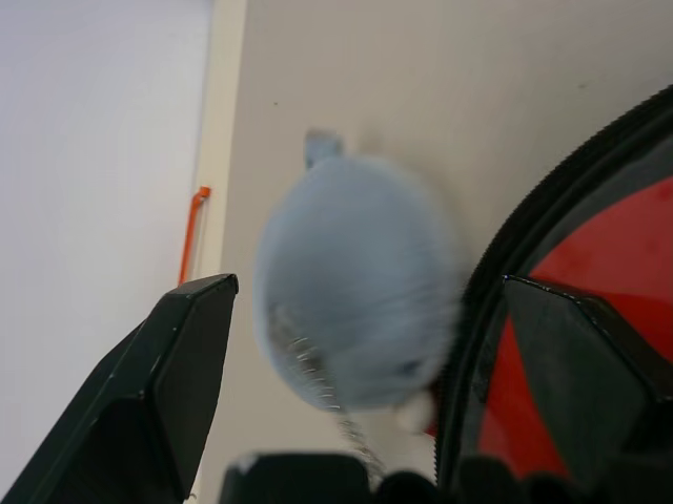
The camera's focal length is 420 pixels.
From where the camera stands, is pixel (577, 395) or pixel (205, 206) closer?
1: pixel (205, 206) 2: pixel (577, 395)
Answer: 2: pixel (577, 395)
Which is further into the scene, pixel (117, 352) or pixel (543, 329)?
1: pixel (117, 352) 2: pixel (543, 329)
Answer: 2: pixel (543, 329)
quick q: pixel (608, 373) under 10 centimeters from the cam?
1: No 2: Yes
Answer: 2: Yes
Depth estimate for pixel (138, 349), please.
1: 3 centimeters 2: 12 centimeters 3: 6 centimeters
Answer: 3: 6 centimeters
So how far away from us is pixel (591, 360) in this picture?
1: 11 centimeters 2: 7 centimeters
Answer: 2: 7 centimeters
What's the as-the-crow-flies distance from pixel (608, 373) to pixel (543, 329)?
1: 7 centimeters 2: 4 centimeters 3: 2 centimeters
Answer: 3: 2 centimeters
